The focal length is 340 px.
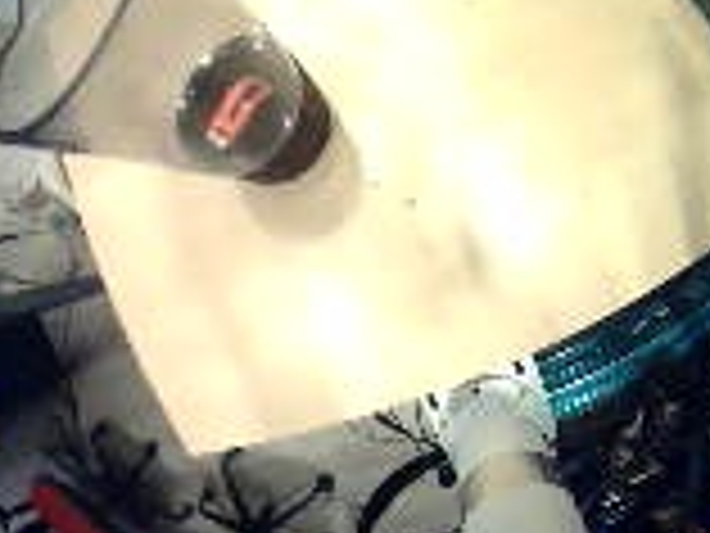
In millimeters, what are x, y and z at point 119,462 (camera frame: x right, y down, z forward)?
(-1237, 1085, 1402)

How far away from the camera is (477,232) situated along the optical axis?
314 millimetres

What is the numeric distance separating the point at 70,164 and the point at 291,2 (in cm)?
37.7

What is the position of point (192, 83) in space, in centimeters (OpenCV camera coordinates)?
(-7.1, -8.2, 12.7)

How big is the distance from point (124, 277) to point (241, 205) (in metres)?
0.200

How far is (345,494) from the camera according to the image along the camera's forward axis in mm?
1225

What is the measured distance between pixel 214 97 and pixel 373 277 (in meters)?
0.227

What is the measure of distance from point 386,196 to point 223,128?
0.595ft

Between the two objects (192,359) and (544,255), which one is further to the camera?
(192,359)

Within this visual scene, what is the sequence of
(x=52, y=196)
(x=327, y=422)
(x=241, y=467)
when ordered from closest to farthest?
(x=327, y=422)
(x=52, y=196)
(x=241, y=467)

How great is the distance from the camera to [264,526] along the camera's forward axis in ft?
3.839

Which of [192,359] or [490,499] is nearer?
[490,499]

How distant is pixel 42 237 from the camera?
4.134 feet

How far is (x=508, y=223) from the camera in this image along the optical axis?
30.8 cm

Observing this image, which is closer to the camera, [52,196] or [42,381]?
[52,196]

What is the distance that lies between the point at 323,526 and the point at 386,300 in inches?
57.47

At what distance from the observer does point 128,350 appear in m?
1.261

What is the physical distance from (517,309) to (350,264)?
0.563 feet

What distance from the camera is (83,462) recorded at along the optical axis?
1.460 metres

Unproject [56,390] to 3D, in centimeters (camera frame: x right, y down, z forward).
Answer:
(-165.3, 72.4, 139.9)

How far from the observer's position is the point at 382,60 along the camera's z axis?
30.1 centimetres

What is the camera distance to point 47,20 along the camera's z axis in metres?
0.077

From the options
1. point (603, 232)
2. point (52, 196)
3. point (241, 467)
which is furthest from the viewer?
point (241, 467)
